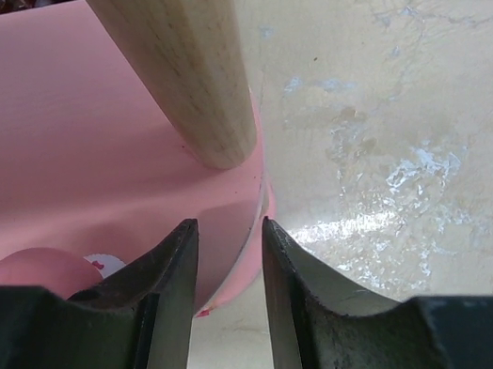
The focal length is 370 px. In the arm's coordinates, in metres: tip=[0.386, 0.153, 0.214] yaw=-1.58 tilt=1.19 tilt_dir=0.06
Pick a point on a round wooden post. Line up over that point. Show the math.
Round wooden post: at (164, 5)
Going straight down, the gripper lands at: (228, 227)
Gap right in the picture ≈ 0.006 m, ignoring height (the point only appears left of the landing spot because of the viewpoint)
Gap up in the picture ≈ 0.019 m
Picture right, in the arm's axes = (cos(yaw), sin(yaw)) = (cos(-1.58), sin(-1.58)) = (-0.009, -1.000)
Picture up, in the arm's axes = (-sin(yaw), cos(yaw)) = (1.000, -0.009)
Move = gap right × picture right + gap up × picture up = 0.006 × (-0.009, -1.000) + 0.019 × (1.000, -0.009) = (0.019, -0.006) m
New position = tip + move = (0.386, 0.153) + (0.019, -0.006) = (0.405, 0.147) m
Distance to move = √(0.019² + (-0.006)²) = 0.01992 m
Already lined up (within 0.02 m)? 0.01992 < 0.02, so yes
